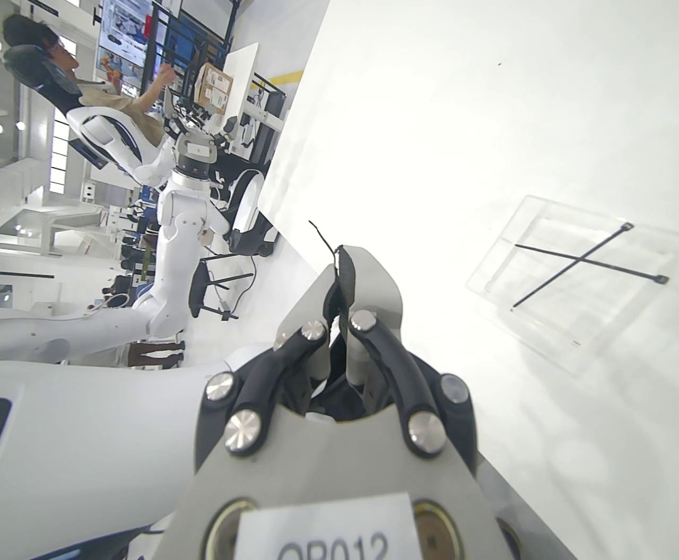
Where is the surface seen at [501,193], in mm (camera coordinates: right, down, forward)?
(166, -77, 254)

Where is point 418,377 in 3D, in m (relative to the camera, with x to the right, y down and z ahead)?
(0.021, 0.031, 0.067)

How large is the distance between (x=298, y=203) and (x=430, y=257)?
357 millimetres

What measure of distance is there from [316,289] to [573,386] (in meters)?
0.230

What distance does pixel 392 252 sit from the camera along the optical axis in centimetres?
34.4

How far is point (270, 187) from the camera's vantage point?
2.235 feet

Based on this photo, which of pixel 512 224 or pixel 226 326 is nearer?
pixel 512 224

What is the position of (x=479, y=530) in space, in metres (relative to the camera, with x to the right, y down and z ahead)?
(0.025, 0.049, 0.044)

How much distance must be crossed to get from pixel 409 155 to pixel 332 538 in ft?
1.258

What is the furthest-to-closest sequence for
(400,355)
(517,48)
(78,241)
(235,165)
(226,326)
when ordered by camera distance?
1. (78,241)
2. (226,326)
3. (235,165)
4. (517,48)
5. (400,355)

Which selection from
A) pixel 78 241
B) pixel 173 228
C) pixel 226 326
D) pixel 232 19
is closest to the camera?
pixel 173 228

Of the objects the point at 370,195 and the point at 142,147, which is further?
the point at 142,147

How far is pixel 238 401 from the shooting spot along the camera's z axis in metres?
0.062

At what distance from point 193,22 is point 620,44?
4932 millimetres

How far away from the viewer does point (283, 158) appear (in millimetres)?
647

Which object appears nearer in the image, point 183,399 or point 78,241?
point 183,399

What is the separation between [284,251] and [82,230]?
4.631 metres

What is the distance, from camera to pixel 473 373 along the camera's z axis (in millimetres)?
245

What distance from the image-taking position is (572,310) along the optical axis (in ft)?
0.658

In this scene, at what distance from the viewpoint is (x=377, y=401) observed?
2.99 inches

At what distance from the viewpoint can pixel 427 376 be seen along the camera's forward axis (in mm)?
74

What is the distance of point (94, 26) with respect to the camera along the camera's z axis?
3475 mm

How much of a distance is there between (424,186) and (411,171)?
1.40 inches
